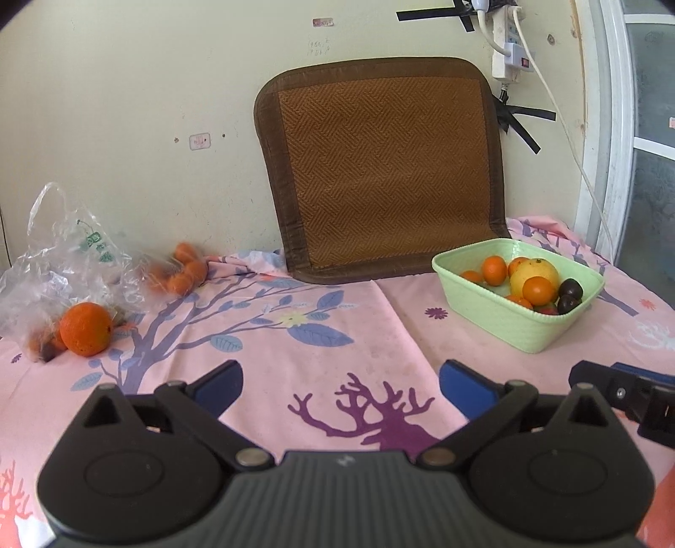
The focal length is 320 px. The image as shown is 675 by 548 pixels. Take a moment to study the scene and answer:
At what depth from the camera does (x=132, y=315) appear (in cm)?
36.3

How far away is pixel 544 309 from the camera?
0.916 feet

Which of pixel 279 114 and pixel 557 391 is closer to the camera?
pixel 557 391

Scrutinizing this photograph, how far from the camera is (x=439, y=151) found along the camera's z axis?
453mm

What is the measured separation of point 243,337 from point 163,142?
13.37 inches

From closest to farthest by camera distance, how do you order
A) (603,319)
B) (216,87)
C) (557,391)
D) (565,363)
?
(557,391) → (565,363) → (603,319) → (216,87)

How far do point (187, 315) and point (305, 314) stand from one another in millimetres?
156

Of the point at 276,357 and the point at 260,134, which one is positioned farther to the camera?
the point at 260,134

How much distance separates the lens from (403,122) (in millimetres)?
427

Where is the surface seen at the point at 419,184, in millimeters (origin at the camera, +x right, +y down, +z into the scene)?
(117, -167, 471)

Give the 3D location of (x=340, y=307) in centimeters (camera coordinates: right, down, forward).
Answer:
(-0.6, 2.1, 36.8)

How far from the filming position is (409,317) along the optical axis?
340mm

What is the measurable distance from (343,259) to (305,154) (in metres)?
0.173

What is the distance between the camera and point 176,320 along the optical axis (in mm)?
353

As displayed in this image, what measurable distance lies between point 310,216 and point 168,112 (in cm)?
29.3

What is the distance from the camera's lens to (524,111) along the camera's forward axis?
1.470 feet

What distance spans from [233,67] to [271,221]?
262 mm

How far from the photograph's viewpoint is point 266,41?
34.8 centimetres

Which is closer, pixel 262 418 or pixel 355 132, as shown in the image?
pixel 262 418

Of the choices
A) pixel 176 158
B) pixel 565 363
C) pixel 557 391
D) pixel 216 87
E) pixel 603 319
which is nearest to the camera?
pixel 557 391

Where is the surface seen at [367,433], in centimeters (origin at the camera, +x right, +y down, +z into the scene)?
(1.6, 10.4, 20.9)

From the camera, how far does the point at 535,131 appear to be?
0.471 m
